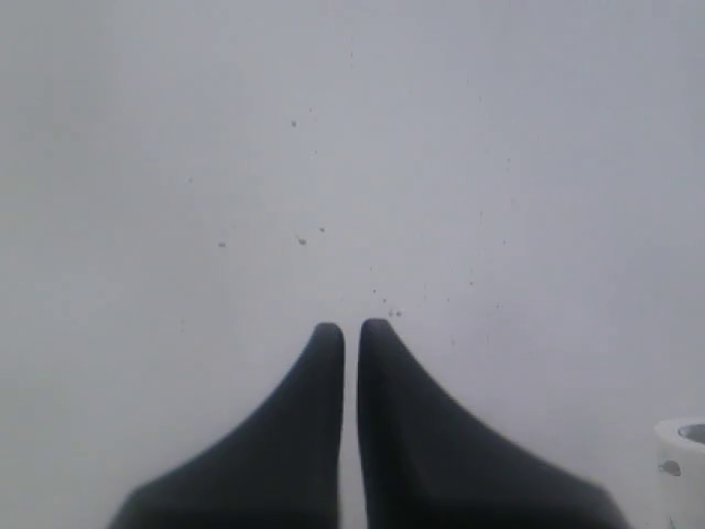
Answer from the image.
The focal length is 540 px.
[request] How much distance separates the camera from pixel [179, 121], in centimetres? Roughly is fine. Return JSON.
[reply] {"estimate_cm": 53}
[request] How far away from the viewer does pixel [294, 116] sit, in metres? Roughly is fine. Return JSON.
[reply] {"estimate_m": 0.55}
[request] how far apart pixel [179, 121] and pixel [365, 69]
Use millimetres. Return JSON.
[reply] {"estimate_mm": 197}
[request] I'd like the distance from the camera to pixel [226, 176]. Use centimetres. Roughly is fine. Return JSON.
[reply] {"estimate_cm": 54}
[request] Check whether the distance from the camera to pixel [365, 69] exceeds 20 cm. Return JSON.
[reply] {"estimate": true}
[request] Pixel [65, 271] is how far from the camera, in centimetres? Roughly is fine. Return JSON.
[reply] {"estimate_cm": 51}
